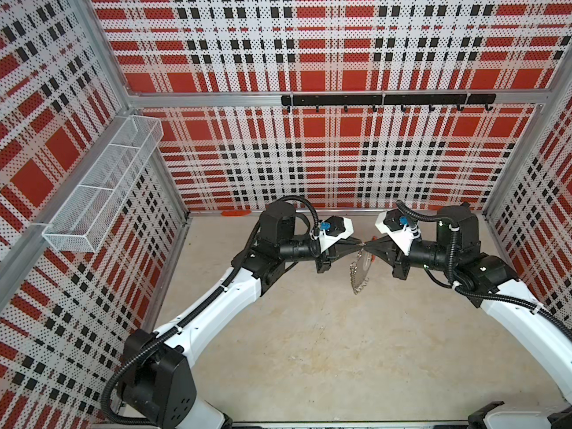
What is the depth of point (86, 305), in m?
0.776
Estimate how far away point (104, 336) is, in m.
0.834
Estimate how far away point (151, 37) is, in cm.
81.8
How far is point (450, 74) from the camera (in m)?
0.893
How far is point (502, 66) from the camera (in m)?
0.873
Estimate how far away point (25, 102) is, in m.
0.627
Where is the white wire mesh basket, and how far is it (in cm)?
(86, 217), 71.0 cm
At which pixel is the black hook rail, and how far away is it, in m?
(374, 101), 0.913 m
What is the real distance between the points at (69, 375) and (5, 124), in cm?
52.4
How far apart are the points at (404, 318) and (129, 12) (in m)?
1.070
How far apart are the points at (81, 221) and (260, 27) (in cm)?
62.2
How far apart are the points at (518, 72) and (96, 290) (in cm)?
125.1
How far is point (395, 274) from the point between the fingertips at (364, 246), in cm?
9.4
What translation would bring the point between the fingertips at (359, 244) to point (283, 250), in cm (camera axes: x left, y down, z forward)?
16.1, 1.1, -6.8
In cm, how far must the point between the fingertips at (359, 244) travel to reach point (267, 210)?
22.6
